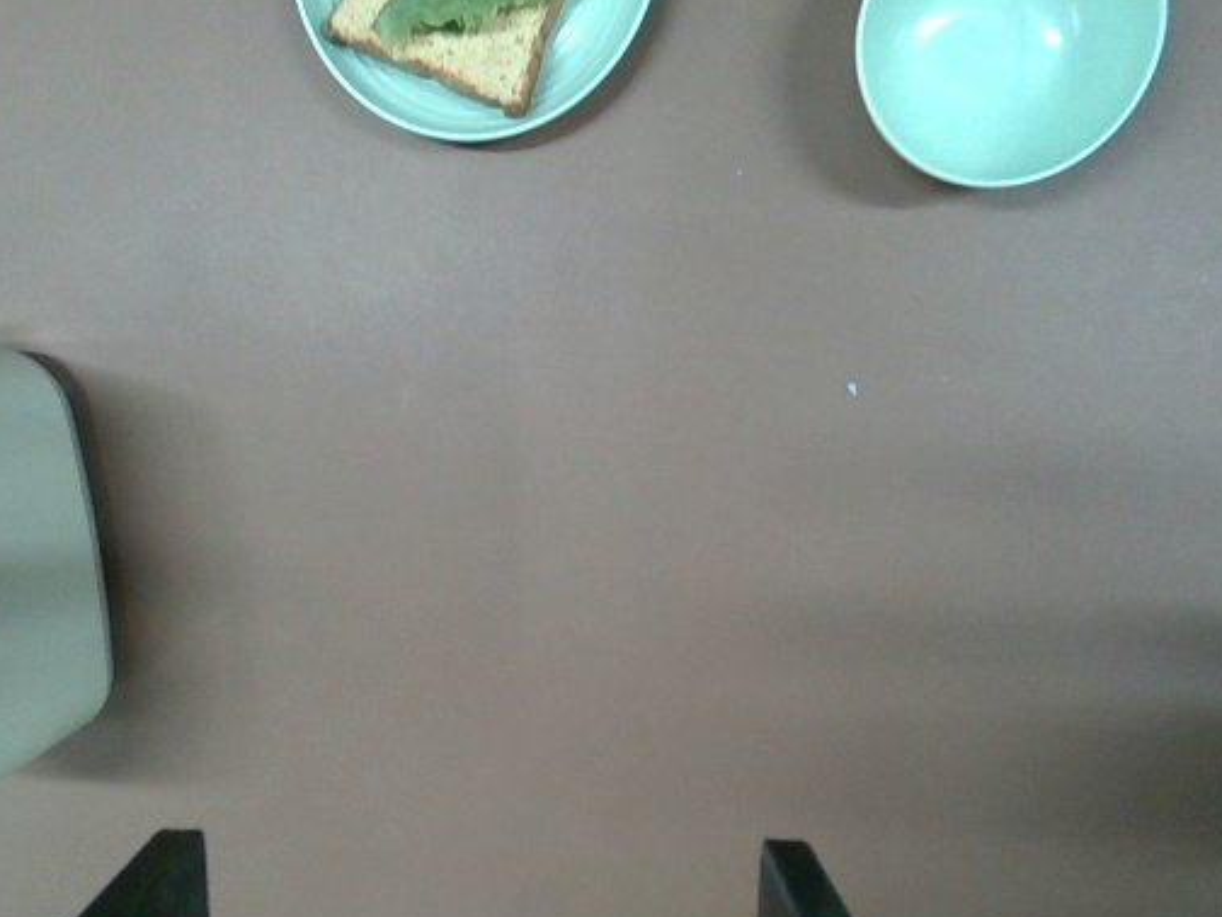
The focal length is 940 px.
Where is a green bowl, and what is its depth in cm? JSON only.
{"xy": [1007, 57], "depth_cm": 46.7}
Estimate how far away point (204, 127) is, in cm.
54.5
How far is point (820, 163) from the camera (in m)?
0.50
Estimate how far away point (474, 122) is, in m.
0.51
